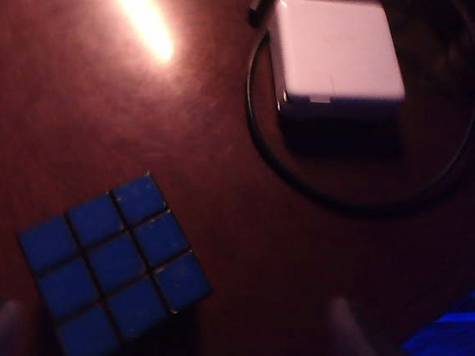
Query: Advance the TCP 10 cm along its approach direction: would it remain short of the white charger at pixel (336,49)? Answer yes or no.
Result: Yes.
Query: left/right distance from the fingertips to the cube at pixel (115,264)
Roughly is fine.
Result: Close to 1 in to the left.
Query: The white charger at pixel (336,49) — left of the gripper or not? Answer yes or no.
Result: No.
